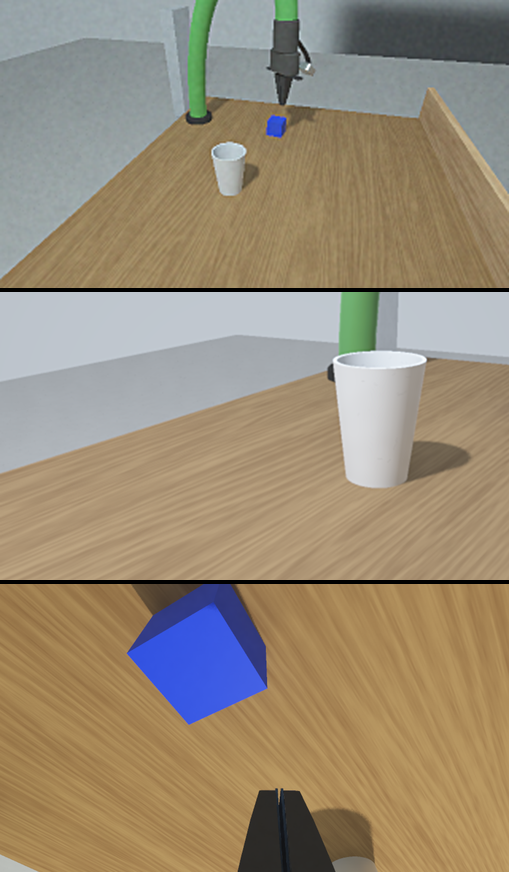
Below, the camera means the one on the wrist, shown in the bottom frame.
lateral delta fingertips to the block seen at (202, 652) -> From here, 32mm to the left.
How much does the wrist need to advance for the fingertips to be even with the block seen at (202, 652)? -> 64mm more.
